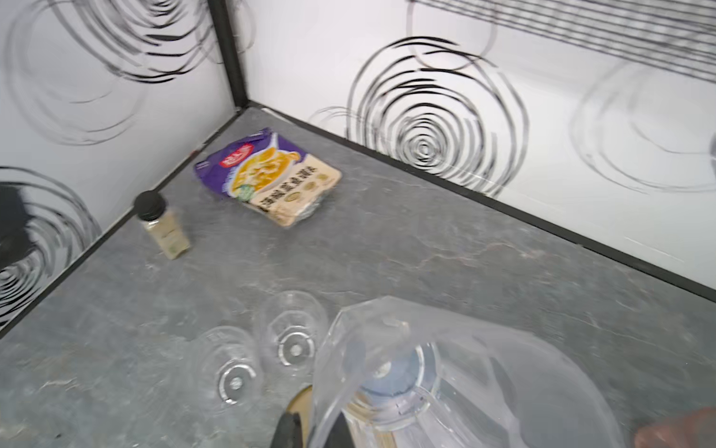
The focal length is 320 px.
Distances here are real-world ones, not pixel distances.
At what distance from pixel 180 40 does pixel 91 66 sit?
16.8 centimetres

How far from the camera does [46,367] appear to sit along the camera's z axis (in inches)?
14.34

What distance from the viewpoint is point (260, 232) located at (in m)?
0.516

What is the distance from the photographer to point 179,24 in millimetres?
549

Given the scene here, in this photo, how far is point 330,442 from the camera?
0.076m

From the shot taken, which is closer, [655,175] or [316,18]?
[655,175]

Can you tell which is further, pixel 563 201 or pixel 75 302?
pixel 563 201

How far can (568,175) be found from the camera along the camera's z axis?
1.783 ft

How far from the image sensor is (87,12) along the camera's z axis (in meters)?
0.416

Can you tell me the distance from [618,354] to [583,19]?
0.384m

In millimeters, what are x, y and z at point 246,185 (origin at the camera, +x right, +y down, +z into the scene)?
(-200, -62, 544)

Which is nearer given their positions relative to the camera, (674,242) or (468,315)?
(468,315)

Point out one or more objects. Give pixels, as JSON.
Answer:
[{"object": "blue tumbler", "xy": [392, 382]}, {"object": "held clear tumbler", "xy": [455, 405]}]

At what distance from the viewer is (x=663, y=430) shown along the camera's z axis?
1.308ft

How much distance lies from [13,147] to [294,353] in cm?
47.4

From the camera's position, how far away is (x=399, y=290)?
48.0cm

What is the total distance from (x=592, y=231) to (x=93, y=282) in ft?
2.618

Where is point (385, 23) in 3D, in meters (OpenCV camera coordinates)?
(0.036, -0.288, 0.526)
